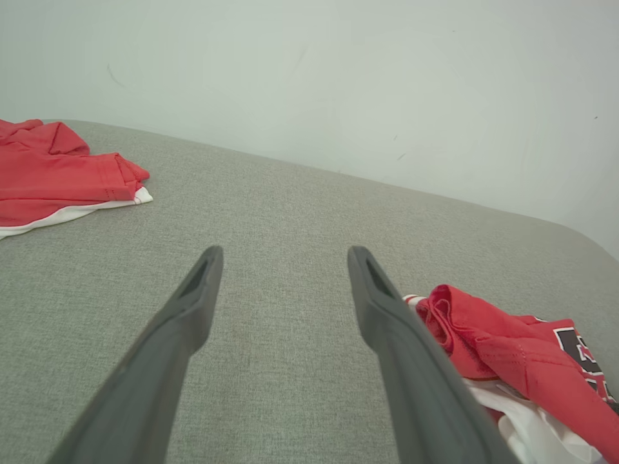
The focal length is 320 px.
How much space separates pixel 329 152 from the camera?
0.641m

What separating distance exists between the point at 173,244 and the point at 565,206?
0.933 metres

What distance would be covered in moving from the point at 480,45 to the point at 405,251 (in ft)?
1.455

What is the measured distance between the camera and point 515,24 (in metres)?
0.542

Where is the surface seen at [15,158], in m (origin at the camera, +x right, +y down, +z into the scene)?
(-0.263, -0.066, 0.250)

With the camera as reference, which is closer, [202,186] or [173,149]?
[202,186]

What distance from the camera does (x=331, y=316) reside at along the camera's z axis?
0.845 feet

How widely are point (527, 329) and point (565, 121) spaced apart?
0.616 meters

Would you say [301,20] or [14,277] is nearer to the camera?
[14,277]

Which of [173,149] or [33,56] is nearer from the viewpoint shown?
[173,149]

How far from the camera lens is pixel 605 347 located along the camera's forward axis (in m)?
0.358

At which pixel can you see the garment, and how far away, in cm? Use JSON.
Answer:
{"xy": [514, 361], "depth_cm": 21.4}

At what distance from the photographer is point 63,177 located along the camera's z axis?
0.258m

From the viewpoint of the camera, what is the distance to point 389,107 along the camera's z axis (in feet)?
1.972

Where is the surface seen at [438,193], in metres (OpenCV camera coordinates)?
(0.291, -0.089, 0.740)

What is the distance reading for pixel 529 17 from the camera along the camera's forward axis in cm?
53.8

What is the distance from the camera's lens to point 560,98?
0.636 metres

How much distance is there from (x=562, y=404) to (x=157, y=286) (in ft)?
0.912
